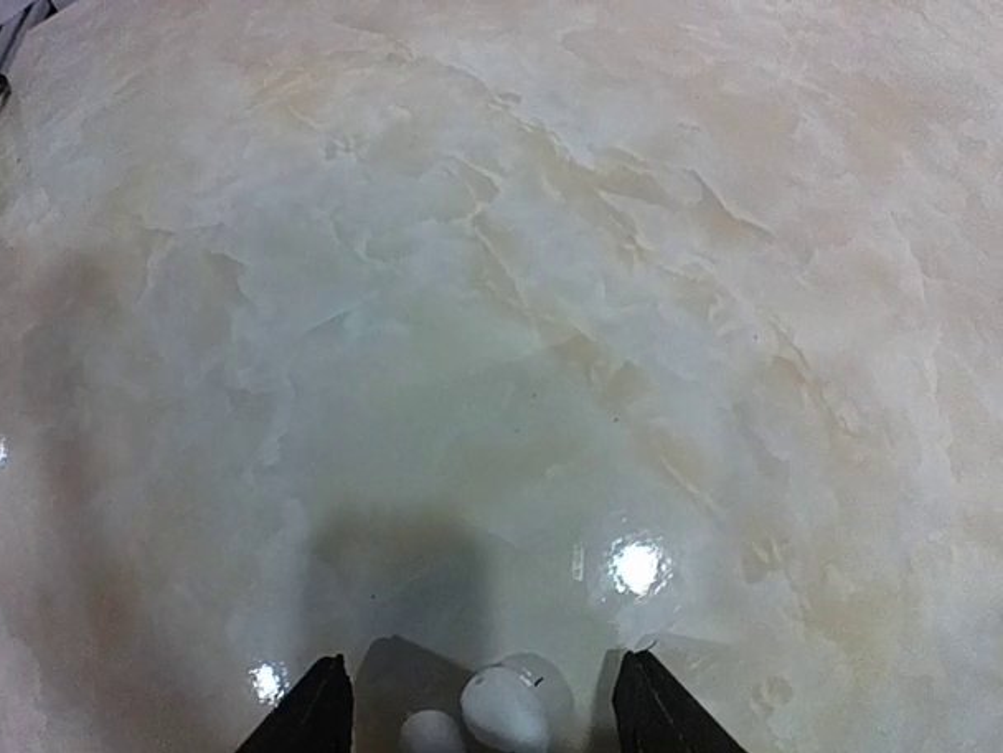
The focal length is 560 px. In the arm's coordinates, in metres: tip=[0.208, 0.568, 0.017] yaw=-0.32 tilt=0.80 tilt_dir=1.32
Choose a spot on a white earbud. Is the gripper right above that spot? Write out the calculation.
White earbud: at (500, 712)
Going straight down, the gripper lands at: (486, 681)
Error right in the picture ≈ 0.003 m
Error up in the picture ≈ -0.006 m
Picture right, in the arm's axes = (cos(yaw), sin(yaw)) = (cos(-0.32), sin(-0.32)) = (0.949, -0.315)
Picture up, in the arm's axes = (-sin(yaw), cos(yaw)) = (0.315, 0.949)
Move = error right × picture right + error up × picture up = 0.003 × (0.949, -0.315) + (-0.006) × (0.315, 0.949) = (0.001, -0.007) m
Target = tip + move = (0.208, 0.568) + (0.001, -0.007) = (0.209, 0.561) m
Length of the move = √(0.001² + (-0.007)²) = 0.007 m
Lined up (within 0.02 m)? 0.007 < 0.02, so yes
